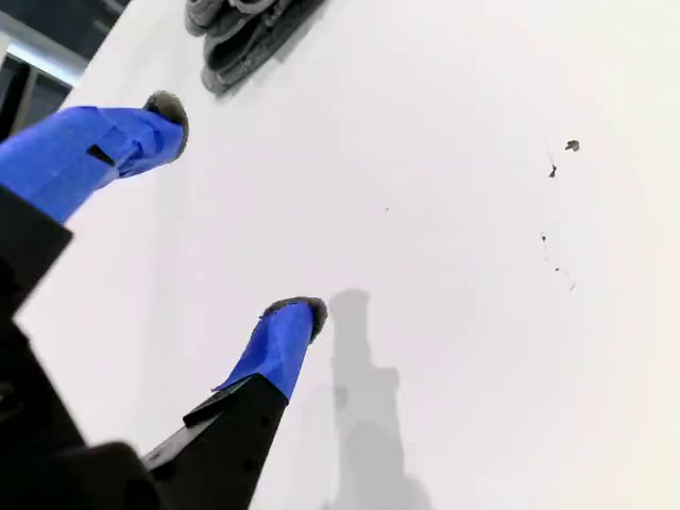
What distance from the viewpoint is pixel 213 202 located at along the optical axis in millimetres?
254

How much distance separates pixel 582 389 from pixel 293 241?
123 mm

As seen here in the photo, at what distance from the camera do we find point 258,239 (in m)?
0.22

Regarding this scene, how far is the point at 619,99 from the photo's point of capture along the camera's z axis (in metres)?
0.13

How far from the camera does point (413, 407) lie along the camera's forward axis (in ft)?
0.48

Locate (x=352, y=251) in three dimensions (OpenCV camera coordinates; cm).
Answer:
(0.3, -0.1, 18.1)

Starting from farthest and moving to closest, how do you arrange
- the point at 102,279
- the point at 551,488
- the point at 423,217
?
the point at 102,279 → the point at 423,217 → the point at 551,488

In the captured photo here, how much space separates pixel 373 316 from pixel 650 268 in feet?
0.27

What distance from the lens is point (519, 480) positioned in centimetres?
12.4

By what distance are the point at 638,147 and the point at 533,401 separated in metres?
0.07

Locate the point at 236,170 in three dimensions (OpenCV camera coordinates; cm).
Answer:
(-5.5, -4.3, 24.7)

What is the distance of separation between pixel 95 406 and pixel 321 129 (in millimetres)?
204

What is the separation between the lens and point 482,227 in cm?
14.8

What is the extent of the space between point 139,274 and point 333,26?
0.18 m

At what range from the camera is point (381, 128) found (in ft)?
0.61

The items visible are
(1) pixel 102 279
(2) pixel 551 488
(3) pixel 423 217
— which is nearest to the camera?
(2) pixel 551 488

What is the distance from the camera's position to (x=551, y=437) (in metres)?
0.12

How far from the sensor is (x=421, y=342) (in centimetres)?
15.2

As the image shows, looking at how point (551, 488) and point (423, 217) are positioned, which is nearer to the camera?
point (551, 488)

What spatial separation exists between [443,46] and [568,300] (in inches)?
4.13

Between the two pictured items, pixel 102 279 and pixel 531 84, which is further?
pixel 102 279

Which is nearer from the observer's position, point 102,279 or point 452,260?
point 452,260

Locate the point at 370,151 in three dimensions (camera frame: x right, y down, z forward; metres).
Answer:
(0.010, -0.040, 0.188)
